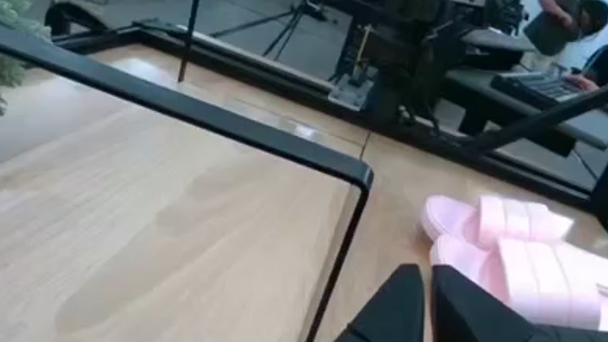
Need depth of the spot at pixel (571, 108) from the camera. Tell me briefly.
Depth: 26.5 inches.
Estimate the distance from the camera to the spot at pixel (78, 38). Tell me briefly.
Roughly 25.9 inches from the viewpoint.
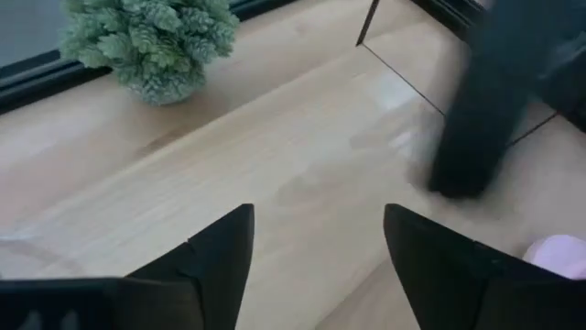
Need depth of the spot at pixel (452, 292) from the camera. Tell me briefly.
Depth: 2.7 inches.
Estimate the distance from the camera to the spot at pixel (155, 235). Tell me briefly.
Roughly 9.0 inches from the viewpoint.
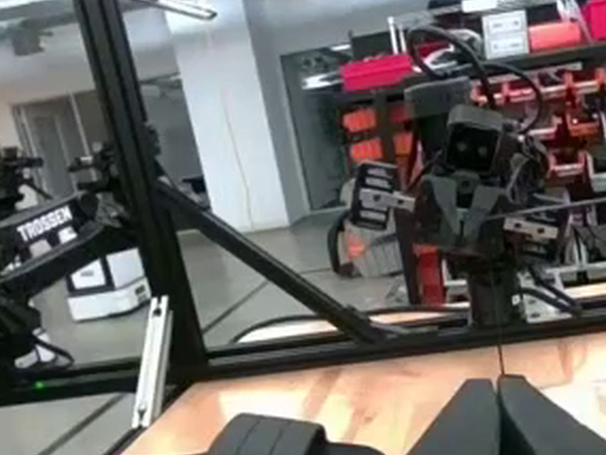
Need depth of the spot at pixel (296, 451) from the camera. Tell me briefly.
Depth: 17.4 inches.
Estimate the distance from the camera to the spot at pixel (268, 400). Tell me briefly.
Roughly 28.1 inches from the viewpoint.
